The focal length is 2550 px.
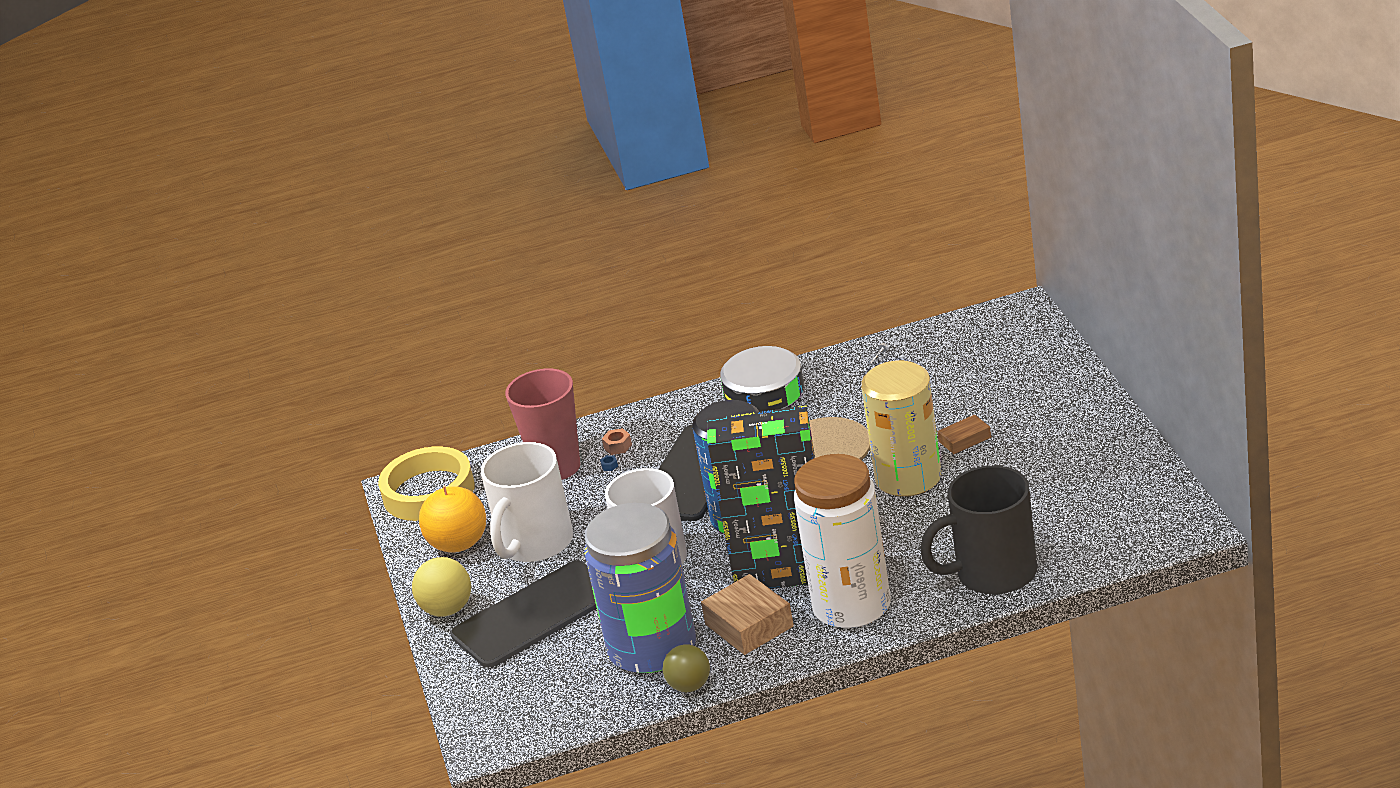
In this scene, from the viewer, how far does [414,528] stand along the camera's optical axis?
8.462 ft

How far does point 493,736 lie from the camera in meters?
2.293

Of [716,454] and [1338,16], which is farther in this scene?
[1338,16]

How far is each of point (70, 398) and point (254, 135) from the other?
3.113ft

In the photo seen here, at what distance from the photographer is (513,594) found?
2449mm

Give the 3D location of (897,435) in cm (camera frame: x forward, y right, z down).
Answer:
(244.9, 19.0, 4.0)

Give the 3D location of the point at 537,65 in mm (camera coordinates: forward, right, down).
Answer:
(5316, -339, -686)

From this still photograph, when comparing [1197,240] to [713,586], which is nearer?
[1197,240]

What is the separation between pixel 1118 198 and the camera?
8.005ft

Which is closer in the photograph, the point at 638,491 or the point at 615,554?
the point at 615,554

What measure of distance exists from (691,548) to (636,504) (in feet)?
0.596

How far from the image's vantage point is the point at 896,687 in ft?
11.522

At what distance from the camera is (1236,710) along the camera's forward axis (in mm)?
2526

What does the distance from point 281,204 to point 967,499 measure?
2857 mm

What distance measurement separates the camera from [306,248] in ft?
15.796

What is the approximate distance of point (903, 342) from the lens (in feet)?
8.935

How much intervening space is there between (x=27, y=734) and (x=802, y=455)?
1.824m
